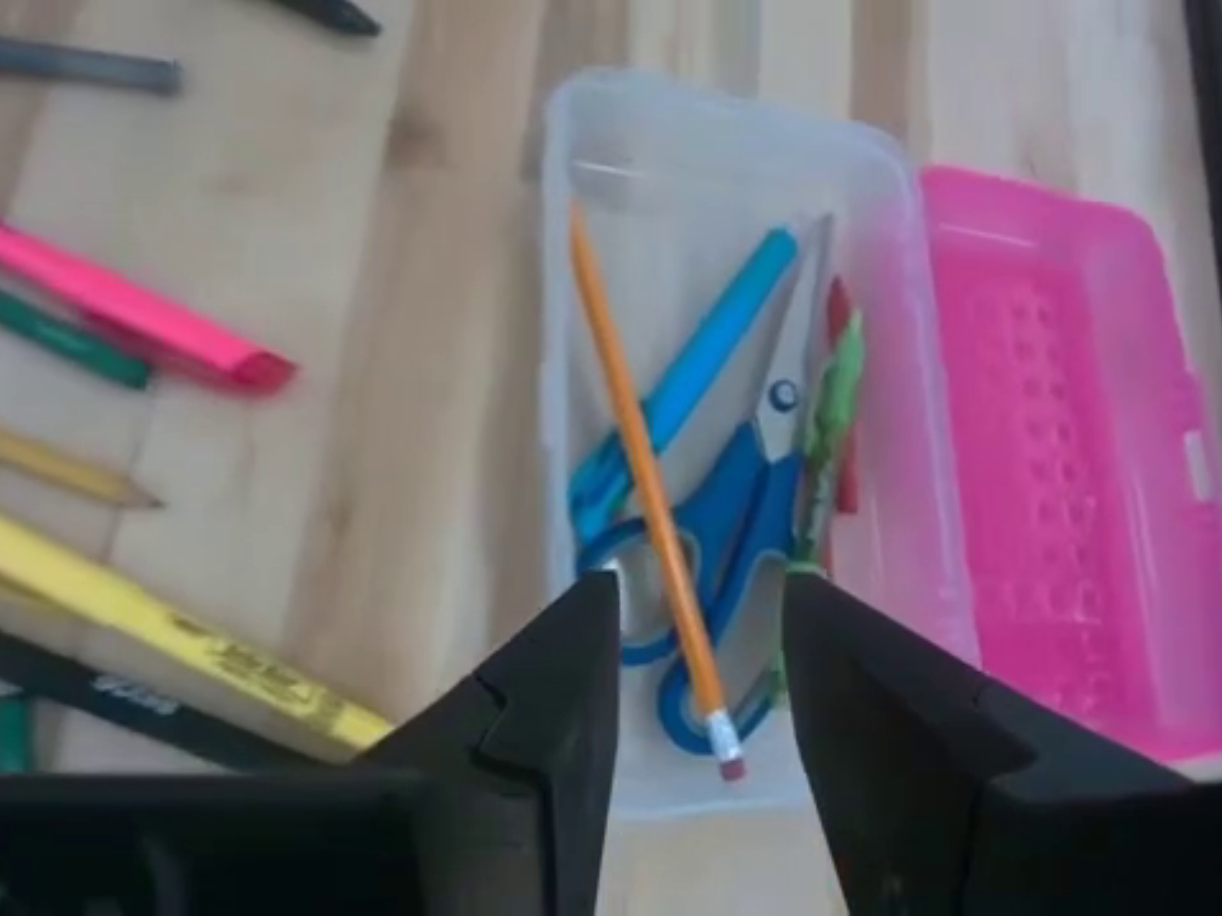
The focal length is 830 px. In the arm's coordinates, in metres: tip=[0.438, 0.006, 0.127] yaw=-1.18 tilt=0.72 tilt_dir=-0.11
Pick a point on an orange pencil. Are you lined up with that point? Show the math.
Orange pencil: pixel (636, 458)
Spot straight below the gripper: (474, 643)
Gap right in the picture ≈ 0.041 m
Gap up in the picture ≈ 0.053 m
Picture right, in the arm's axes = (cos(yaw), sin(yaw)) = (cos(-1.18), sin(-1.18)) = (0.381, -0.925)
Picture up, in the arm's axes = (-sin(yaw), cos(yaw)) = (0.925, 0.381)
Move = gap right * picture right + gap up * picture up = 0.041 * (0.381, -0.925) + 0.053 * (0.925, 0.381) = (0.065, -0.018) m
Goal = tip + move = (0.438, 0.006) + (0.065, -0.018) = (0.503, -0.012) m
Length of the move = sqrt(0.065^2 + (-0.018)^2) = 0.067 m
Lined up (within 0.02 m)? 0.067 >= 0.02, so no
